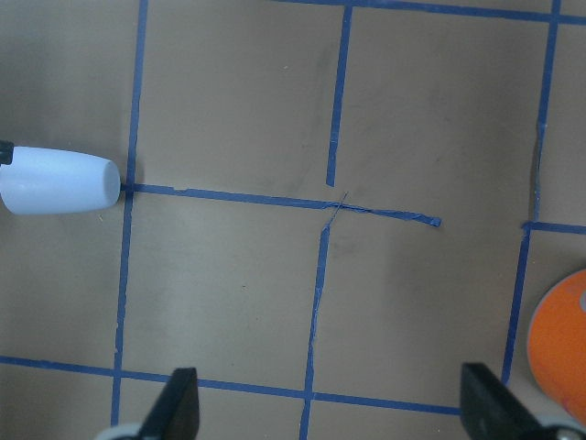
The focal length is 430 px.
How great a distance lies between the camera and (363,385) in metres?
0.53

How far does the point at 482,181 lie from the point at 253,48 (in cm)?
31.1

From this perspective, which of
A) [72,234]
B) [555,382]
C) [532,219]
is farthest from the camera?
[72,234]

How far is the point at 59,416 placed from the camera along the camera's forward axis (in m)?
0.56

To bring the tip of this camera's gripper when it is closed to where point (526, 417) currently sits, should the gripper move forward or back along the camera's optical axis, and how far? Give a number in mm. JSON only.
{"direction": "back", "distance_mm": 49}

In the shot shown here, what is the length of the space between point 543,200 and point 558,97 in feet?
0.39

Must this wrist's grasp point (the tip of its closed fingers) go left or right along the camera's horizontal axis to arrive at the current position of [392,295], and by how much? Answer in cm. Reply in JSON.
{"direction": "right", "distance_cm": 10.7}

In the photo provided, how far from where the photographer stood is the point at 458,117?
0.49 meters

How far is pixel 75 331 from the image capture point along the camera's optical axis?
1.782 feet

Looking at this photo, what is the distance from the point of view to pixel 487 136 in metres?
0.49

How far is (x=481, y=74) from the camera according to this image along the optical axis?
490mm

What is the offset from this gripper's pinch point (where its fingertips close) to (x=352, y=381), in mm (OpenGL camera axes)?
(60, -142, -370)

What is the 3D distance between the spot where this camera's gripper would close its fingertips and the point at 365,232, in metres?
0.36

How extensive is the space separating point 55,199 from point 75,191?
25mm

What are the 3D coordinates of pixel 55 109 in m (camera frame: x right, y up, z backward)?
(-0.293, 0.137, -0.520)

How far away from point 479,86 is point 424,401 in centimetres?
38.4

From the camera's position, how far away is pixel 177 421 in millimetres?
120

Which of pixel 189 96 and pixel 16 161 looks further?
pixel 189 96

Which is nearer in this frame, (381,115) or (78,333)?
(381,115)

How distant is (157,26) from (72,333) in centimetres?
39.6

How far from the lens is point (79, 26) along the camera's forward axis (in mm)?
509

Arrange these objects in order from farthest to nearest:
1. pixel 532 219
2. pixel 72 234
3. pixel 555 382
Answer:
pixel 72 234, pixel 532 219, pixel 555 382

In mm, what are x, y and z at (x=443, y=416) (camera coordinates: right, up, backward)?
(186, -243, -528)

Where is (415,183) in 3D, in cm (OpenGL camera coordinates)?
(14.4, 4.5, -50.5)

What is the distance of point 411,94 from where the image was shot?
496mm

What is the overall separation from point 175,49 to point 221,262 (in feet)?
0.85
